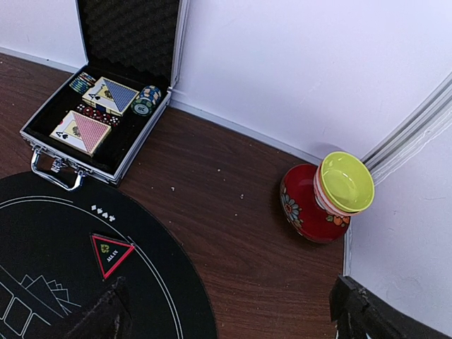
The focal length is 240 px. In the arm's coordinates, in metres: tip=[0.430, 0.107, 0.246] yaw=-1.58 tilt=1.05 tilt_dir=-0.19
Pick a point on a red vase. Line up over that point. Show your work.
Red vase: at (305, 207)
Where the gripper would land: (181, 306)
Offset right in the picture ≈ 0.204 m
Offset up in the picture ≈ 0.167 m
Picture right, in the arm's axes = (cos(yaw), sin(yaw)) = (cos(-1.58), sin(-1.58)) = (-0.009, -1.000)
Picture up, in the arm's axes = (-sin(yaw), cos(yaw)) = (1.000, -0.009)
Move = offset right · picture right + offset up · picture up = 0.204 · (-0.009, -1.000) + 0.167 · (1.000, -0.009) = (0.165, -0.206) m
New position = tip + move = (0.430, 0.107) + (0.165, -0.206) = (0.595, -0.099) m
Distance to move = √(0.165² + (-0.206)²) = 0.264 m
Lined up before the move (within 0.02 m)? 0.264 ≥ 0.02, so no
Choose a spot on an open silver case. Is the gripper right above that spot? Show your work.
Open silver case: at (98, 117)
Where the gripper would land: (181, 306)
Offset right in the picture ≈ -0.175 m
Offset up in the picture ≈ 0.270 m
Picture right, in the arm's axes = (cos(yaw), sin(yaw)) = (cos(-1.58), sin(-1.58)) = (-0.009, -1.000)
Picture up, in the arm's axes = (-sin(yaw), cos(yaw)) = (1.000, -0.009)
Move = offset right · picture right + offset up · picture up = -0.175 · (-0.009, -1.000) + 0.270 · (1.000, -0.009) = (0.272, 0.173) m
New position = tip + move = (0.430, 0.107) + (0.272, 0.173) = (0.702, 0.280) m
Distance to move = √(0.272² + 0.173²) = 0.322 m
Lined up (within 0.02 m)? 0.322 ≥ 0.02, so no
